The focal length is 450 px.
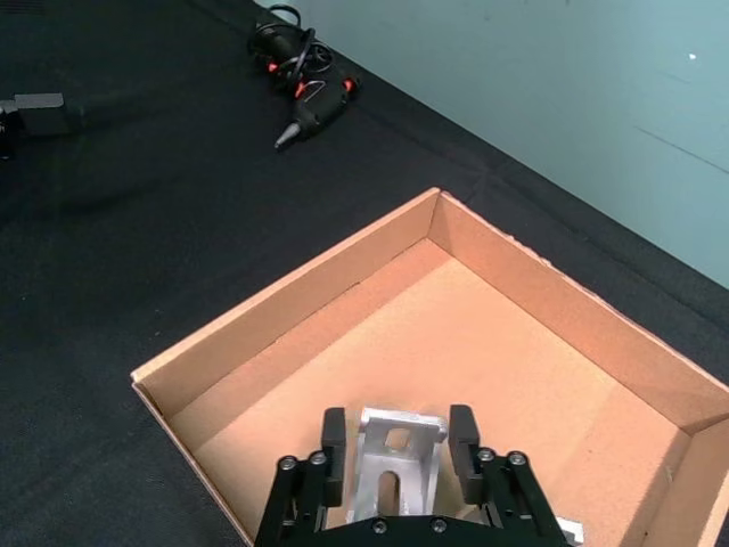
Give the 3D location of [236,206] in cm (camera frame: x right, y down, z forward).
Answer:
(-8.8, -4.7, 30.9)

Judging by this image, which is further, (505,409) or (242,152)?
(242,152)

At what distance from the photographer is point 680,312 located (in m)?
0.293

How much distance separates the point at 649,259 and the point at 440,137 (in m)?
0.191

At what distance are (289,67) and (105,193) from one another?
0.181 m

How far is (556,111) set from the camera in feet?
2.015

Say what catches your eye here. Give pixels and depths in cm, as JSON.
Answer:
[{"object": "angle iron", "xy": [401, 463], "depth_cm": 18.1}]

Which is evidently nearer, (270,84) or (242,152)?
(242,152)

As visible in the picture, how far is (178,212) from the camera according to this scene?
0.300 meters

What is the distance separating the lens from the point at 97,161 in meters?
0.322

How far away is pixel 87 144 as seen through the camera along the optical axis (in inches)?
13.09

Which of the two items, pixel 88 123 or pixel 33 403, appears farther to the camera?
pixel 88 123

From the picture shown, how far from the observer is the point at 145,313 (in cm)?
24.7

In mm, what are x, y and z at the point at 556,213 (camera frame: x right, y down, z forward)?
(147, -47, 342)

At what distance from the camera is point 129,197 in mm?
303

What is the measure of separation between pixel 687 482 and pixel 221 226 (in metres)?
0.289

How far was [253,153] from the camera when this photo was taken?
1.144 feet

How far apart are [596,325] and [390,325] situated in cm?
11.4
